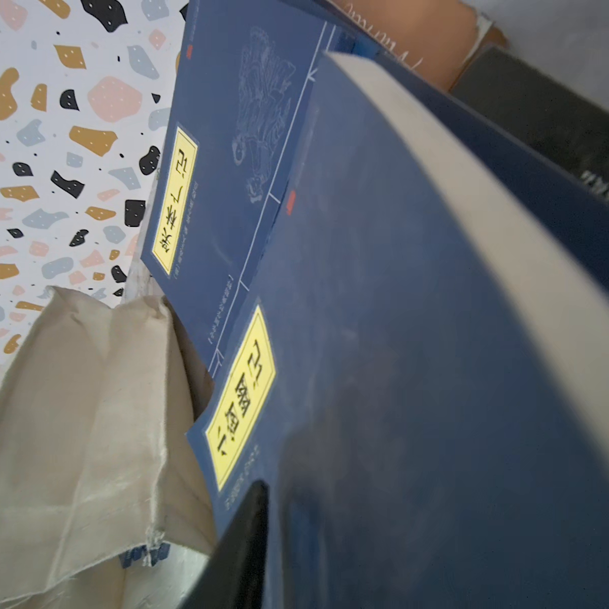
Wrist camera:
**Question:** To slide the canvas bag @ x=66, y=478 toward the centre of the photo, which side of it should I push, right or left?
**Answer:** Left

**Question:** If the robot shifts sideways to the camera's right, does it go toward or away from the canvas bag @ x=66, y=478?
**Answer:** Away from

